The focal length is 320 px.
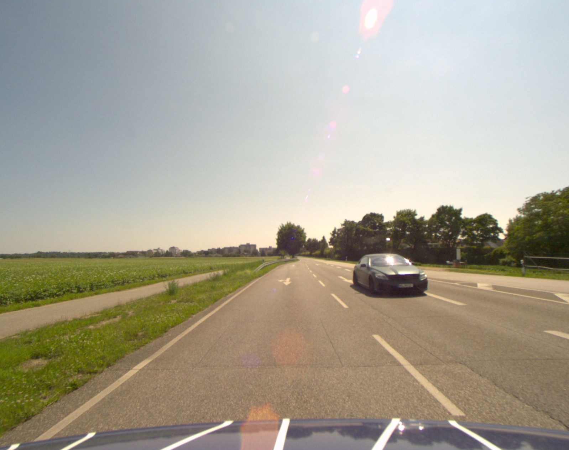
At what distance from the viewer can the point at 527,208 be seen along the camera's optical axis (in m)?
60.3

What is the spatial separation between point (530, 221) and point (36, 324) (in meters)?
74.6

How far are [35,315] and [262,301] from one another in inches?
282

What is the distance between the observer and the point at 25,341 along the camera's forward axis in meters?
6.40

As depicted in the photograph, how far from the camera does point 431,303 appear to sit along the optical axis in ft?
31.9

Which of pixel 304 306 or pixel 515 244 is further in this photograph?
pixel 515 244

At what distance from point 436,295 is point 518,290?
345 centimetres

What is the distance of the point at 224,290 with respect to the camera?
47.6 ft

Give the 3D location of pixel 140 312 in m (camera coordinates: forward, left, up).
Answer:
(9.48, 4.30, -2.63)

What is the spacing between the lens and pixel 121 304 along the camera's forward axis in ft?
38.9

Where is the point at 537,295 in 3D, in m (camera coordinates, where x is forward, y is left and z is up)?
(10.42, -8.32, -2.35)

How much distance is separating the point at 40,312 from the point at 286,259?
170 feet

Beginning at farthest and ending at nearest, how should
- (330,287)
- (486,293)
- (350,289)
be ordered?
1. (330,287)
2. (350,289)
3. (486,293)

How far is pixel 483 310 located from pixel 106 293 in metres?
15.6

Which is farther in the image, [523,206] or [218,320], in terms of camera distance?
[523,206]

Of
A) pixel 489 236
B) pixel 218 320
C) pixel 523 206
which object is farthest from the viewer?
pixel 489 236

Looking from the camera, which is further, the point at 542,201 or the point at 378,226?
the point at 378,226

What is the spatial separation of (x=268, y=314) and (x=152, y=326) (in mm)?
3039

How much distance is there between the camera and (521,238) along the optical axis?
195 feet

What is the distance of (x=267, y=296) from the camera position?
1236 cm

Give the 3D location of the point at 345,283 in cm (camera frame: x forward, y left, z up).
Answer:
(1651, -316, -308)

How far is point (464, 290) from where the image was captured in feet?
40.6

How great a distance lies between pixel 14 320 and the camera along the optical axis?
30.5 ft
